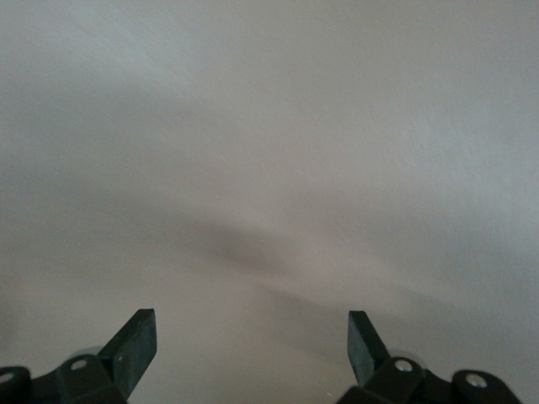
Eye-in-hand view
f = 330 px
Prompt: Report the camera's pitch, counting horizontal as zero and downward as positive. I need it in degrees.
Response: About 78°.

